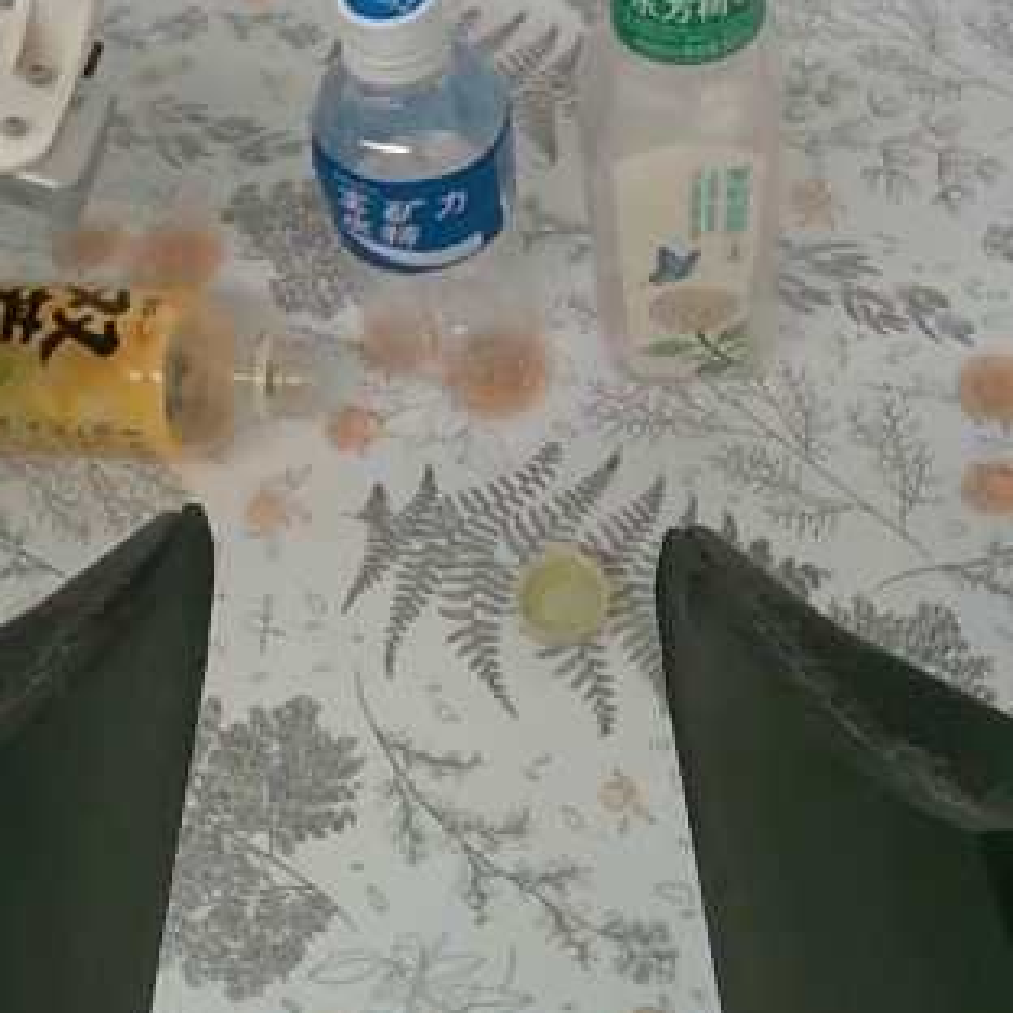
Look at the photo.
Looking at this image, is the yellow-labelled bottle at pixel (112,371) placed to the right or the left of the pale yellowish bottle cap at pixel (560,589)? left
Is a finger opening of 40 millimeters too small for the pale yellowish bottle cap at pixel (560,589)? no
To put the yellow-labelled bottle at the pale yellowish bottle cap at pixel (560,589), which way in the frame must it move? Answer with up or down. down
